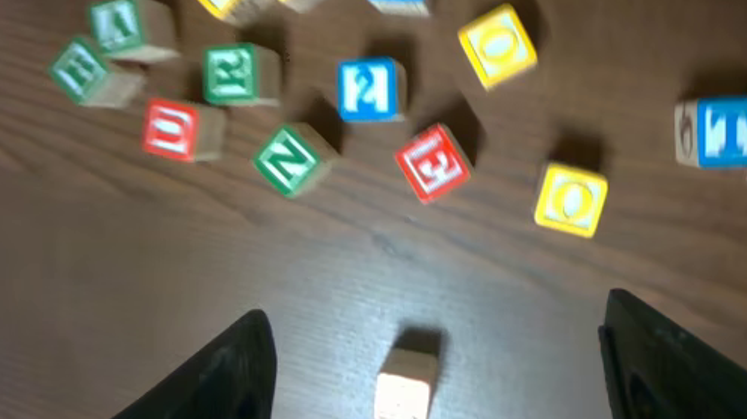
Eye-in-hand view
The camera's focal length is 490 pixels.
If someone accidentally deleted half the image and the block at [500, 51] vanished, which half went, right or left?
right
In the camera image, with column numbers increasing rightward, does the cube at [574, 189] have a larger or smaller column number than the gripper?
larger
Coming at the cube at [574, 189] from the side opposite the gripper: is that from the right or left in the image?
right
